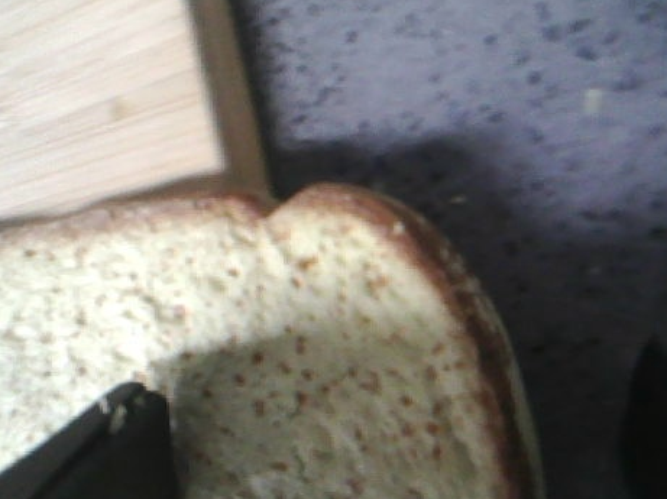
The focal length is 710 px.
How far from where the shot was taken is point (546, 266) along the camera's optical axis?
0.438ft

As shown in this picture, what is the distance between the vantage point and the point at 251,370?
0.384 feet

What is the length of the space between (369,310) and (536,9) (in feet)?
0.219

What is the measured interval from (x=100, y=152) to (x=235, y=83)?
3.6 centimetres

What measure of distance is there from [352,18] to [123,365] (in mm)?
82

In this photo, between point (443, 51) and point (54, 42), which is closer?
point (443, 51)

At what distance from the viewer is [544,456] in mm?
137

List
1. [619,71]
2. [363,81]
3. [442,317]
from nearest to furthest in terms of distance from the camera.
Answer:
1. [442,317]
2. [619,71]
3. [363,81]

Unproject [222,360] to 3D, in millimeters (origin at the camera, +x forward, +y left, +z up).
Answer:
(119, 18, -18)

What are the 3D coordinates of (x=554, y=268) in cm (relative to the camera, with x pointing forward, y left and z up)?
(13.3, -4.2, -0.4)

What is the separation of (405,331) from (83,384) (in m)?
0.062

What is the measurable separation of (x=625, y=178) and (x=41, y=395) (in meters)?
0.114

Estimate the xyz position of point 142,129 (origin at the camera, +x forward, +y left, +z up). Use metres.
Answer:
(0.156, 0.041, 0.026)

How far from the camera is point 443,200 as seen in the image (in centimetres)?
14.2

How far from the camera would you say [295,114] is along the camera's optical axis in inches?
6.15

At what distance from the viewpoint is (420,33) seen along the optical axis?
14.2 centimetres

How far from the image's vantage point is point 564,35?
0.424 ft

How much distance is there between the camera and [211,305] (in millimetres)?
120

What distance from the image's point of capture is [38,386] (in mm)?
138

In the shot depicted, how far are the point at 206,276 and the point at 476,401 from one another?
0.049 m

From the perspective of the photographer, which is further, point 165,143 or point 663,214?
point 165,143

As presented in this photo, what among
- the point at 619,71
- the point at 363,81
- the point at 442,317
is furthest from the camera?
the point at 363,81

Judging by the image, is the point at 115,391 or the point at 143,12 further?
the point at 143,12
